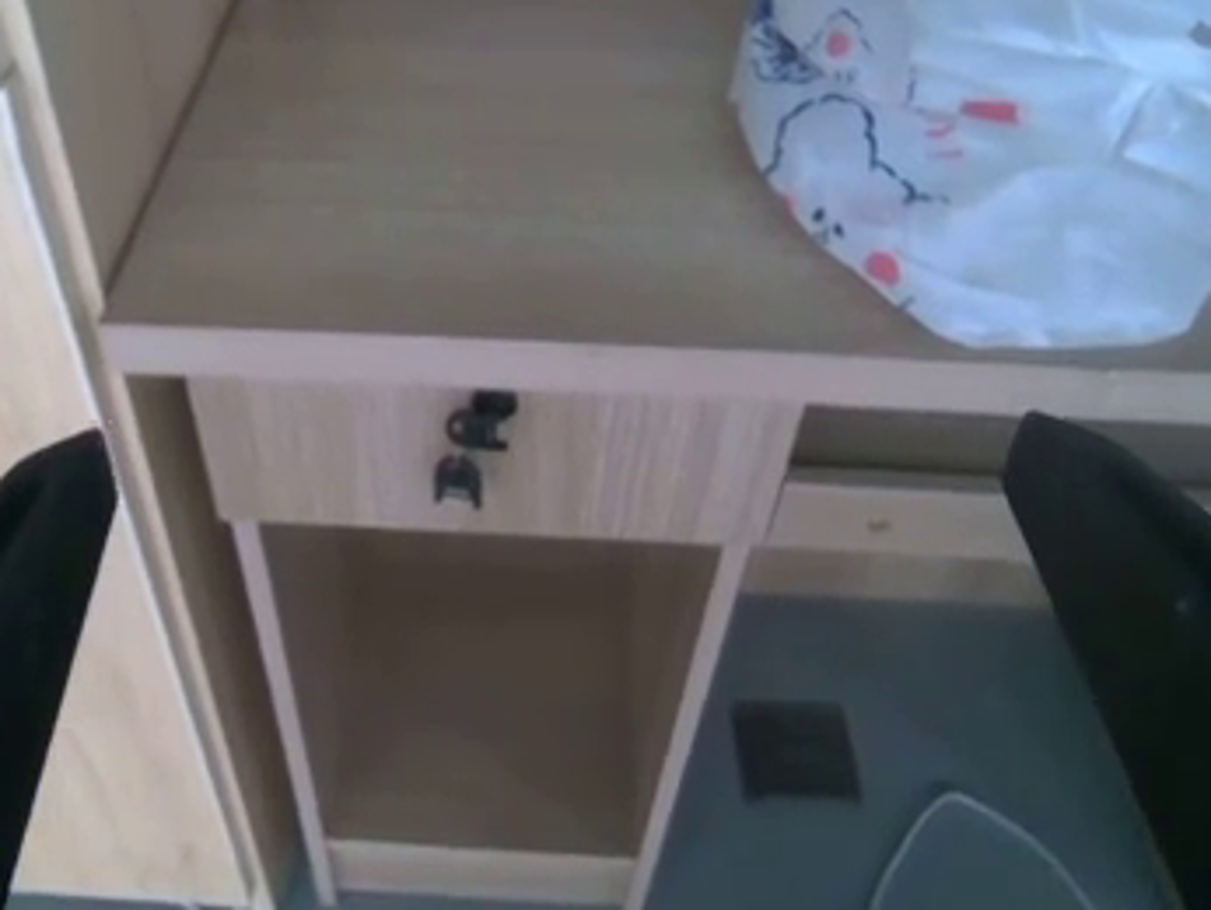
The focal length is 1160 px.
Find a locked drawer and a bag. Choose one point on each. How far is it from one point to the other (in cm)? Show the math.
Locked drawer: at (421, 456), depth ~ 54.0 cm
Bag: at (1027, 29), depth ~ 40.8 cm
Difference in the image plane ~ 26.1 cm
Depth difference = 54.0 - 40.8 = 13.2 cm
Straight-line distance = sqrt(difference in the image plane**2 + depth difference**2) = sqrt(26.1**2 + 13.2**2) = 29.2 cm
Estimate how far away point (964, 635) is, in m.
1.165
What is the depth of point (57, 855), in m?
0.866
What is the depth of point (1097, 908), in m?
1.003
